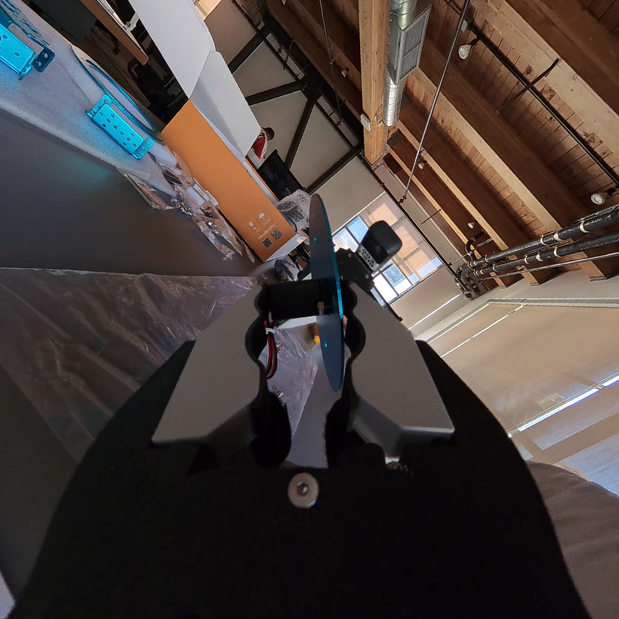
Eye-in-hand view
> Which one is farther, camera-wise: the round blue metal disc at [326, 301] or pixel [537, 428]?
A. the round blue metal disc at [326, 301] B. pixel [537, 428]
B
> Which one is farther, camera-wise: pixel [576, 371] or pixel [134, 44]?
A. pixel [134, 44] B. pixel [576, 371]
B
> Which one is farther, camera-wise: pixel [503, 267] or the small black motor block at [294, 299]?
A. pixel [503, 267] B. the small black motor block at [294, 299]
A
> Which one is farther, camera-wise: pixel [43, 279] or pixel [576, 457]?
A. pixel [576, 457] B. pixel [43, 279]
A
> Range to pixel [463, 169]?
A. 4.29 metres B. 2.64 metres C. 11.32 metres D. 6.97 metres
A
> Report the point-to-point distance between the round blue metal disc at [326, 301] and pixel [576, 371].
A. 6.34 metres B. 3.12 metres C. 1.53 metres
B
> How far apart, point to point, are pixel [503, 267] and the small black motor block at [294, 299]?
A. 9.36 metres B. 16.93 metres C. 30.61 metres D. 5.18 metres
D
